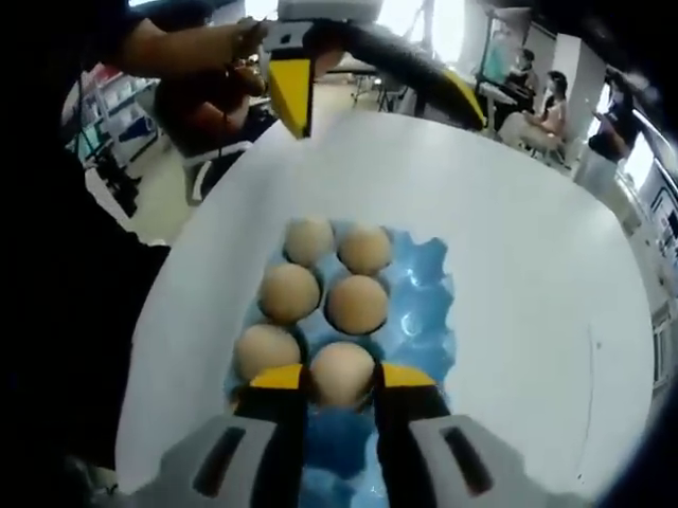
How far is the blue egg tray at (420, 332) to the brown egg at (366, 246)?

roughly 7.2 centimetres

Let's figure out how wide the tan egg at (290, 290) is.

roughly 4.0 centimetres

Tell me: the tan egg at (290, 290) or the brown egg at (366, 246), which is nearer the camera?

the tan egg

